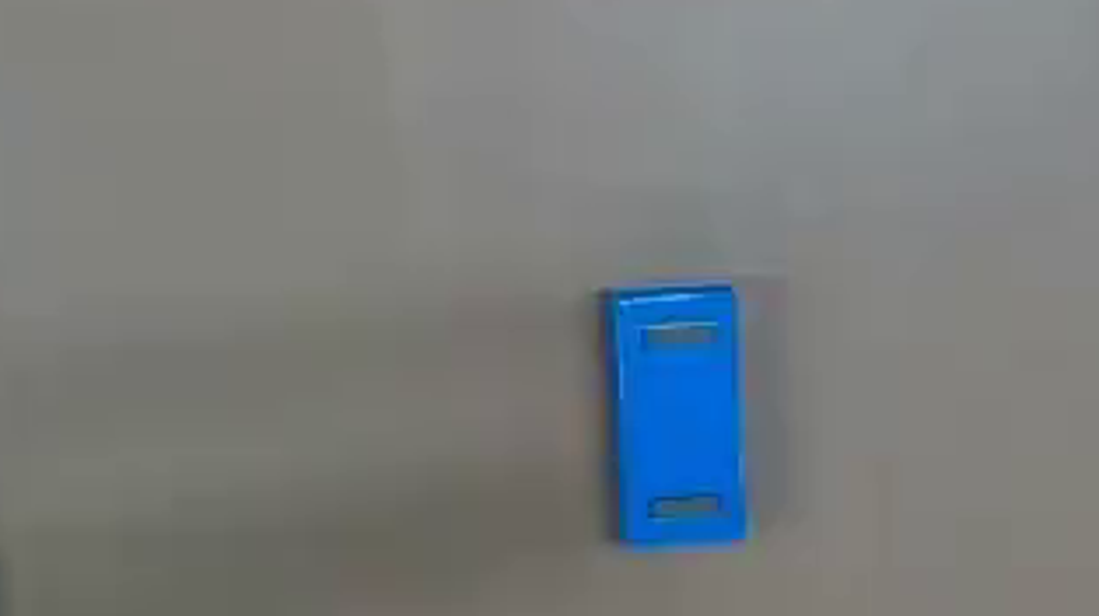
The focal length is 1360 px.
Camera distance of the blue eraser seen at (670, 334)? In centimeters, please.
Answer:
56.1 cm
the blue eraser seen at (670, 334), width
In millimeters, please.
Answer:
52 mm
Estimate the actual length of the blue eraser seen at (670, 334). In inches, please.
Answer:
4.3 in
